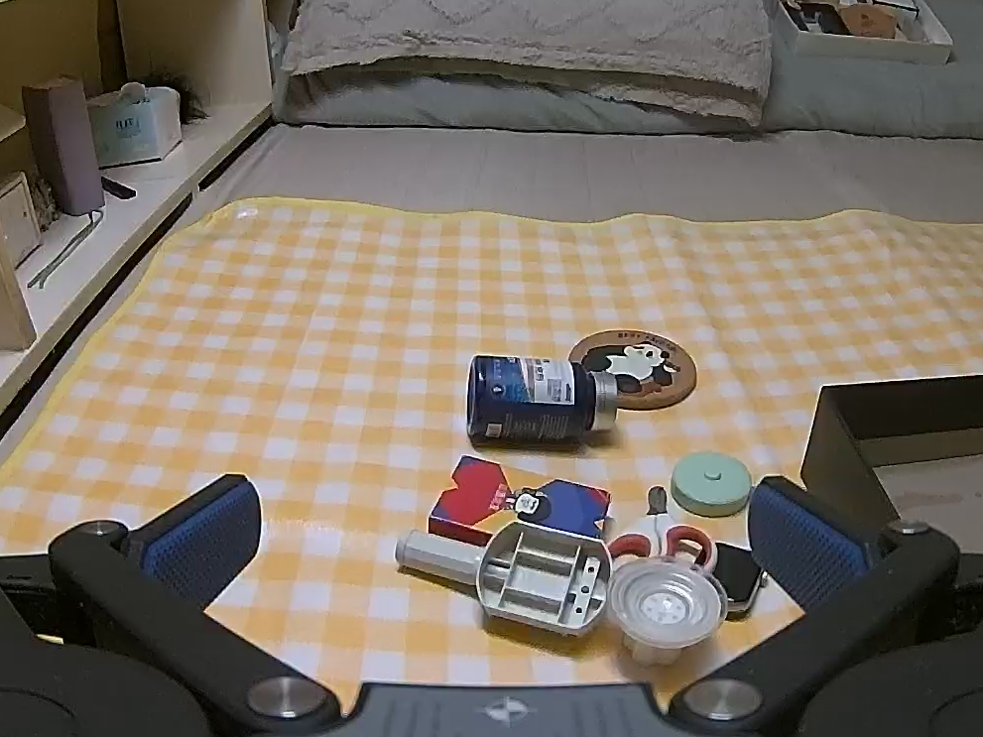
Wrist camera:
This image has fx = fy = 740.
How should the checked cloth at <408, 301> be displaced, using the camera's left/right, up/down and forward/back directions, so that it sits where the white tube at <437, 558> is?
=> 4.9 centimetres to the right / 13.2 centimetres down / 27.4 centimetres back
Relative to the grey tray at <547, 580>, tell me if the green tape measure is right or left in the image.
=> Right
Seen from the wrist camera, is moving the checked cloth at <408, 301> toward the panda coaster at <636, 370> a move to the right or to the left?
=> Right
If the robot picked up the white cap at <668, 608>, would it need to carry it left or right to reach the white tube?
=> Left
In this wrist-camera image, is the white cap at <668, 608> closer to the camera than the panda coaster at <636, 370> or farther from it?
=> Closer
